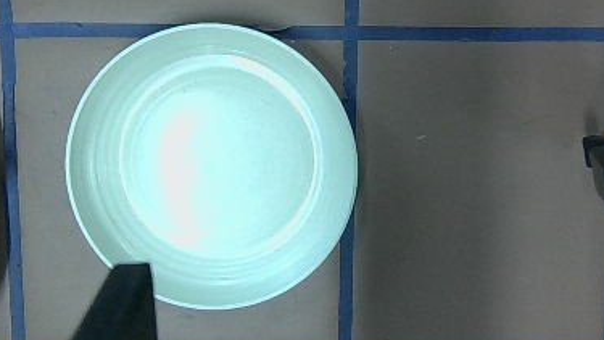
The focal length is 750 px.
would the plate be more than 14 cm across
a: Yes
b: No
a: Yes
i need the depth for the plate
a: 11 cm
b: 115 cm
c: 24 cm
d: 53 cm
d: 53 cm
